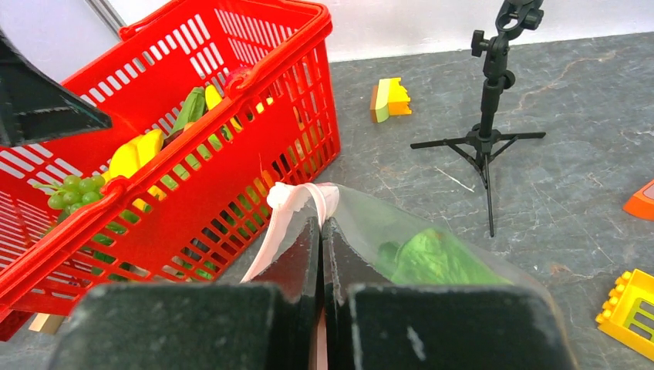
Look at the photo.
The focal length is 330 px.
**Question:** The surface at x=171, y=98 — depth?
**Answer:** 0.581 meters.

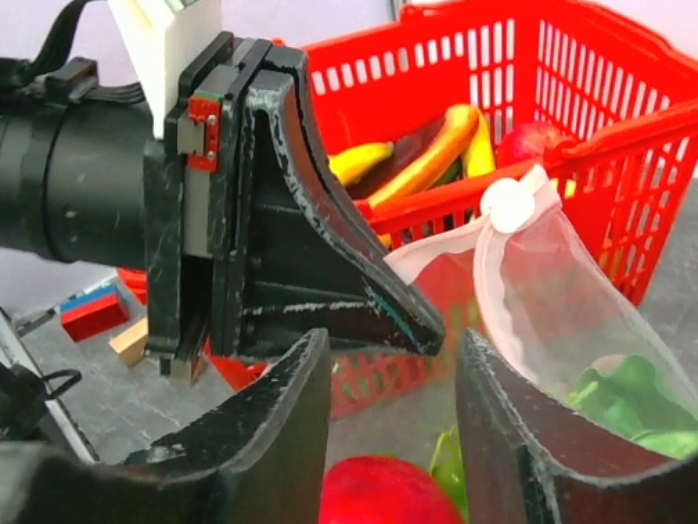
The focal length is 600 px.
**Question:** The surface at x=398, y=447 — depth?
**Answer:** 0.515 meters.

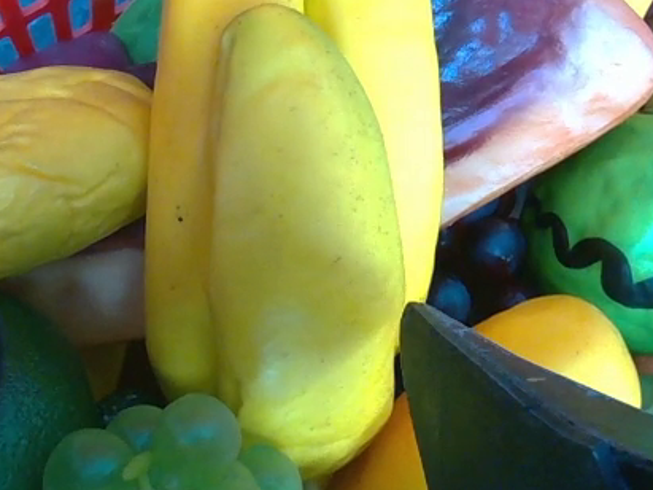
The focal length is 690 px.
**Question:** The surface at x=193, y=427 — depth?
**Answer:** 0.132 meters.

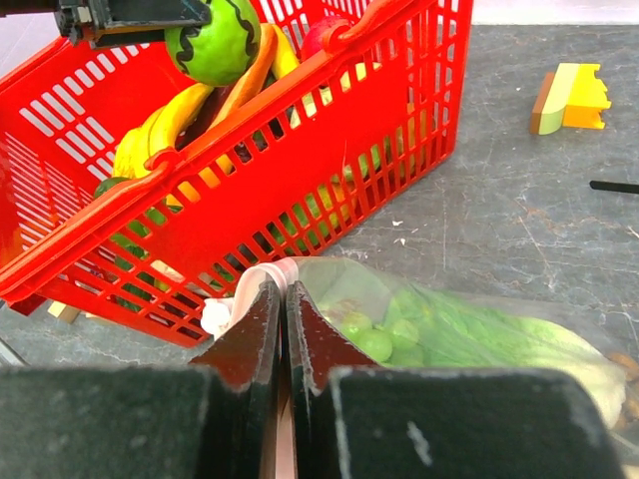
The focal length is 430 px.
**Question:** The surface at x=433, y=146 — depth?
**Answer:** 0.469 meters.

